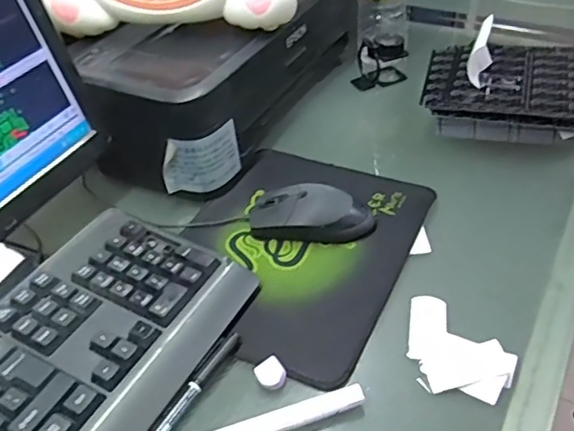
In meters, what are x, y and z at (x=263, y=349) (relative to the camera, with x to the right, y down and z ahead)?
(-0.017, 0.104, 0.428)

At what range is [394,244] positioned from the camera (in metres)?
0.51

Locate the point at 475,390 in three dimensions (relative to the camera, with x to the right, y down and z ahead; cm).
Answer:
(13.4, 12.5, 38.4)

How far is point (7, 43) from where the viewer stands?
17.68 inches

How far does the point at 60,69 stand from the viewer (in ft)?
1.61

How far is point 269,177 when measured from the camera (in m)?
0.59

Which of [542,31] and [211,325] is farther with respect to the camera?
[542,31]

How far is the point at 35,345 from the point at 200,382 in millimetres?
121

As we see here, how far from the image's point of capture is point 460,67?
0.65 metres

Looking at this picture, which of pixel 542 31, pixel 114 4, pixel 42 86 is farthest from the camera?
pixel 542 31

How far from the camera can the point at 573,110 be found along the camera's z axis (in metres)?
0.57

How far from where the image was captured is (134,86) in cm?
52.1

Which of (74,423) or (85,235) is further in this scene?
(85,235)

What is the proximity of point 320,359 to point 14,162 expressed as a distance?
294 mm

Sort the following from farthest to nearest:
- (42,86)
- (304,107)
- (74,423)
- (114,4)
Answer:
1. (304,107)
2. (114,4)
3. (42,86)
4. (74,423)

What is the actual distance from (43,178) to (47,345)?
0.515 feet

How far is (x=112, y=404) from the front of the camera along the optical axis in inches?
15.13

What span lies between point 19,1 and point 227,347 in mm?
315

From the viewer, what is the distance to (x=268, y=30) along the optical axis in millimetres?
578

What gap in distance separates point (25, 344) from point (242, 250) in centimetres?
19.2

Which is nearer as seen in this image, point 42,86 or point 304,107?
point 42,86

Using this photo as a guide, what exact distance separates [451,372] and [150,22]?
43.8 cm

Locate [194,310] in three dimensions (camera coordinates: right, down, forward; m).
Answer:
(-0.072, 0.075, 0.438)
